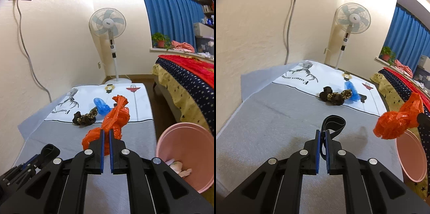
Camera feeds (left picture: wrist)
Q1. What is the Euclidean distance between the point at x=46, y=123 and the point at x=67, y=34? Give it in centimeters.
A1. 62.4

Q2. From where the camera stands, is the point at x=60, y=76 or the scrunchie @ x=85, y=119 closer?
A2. scrunchie @ x=85, y=119

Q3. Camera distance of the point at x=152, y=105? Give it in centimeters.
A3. 98.0

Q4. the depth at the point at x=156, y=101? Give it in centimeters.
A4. 103.4

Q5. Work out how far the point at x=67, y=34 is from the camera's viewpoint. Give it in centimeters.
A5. 55.9

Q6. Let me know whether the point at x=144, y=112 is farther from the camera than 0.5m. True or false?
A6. false

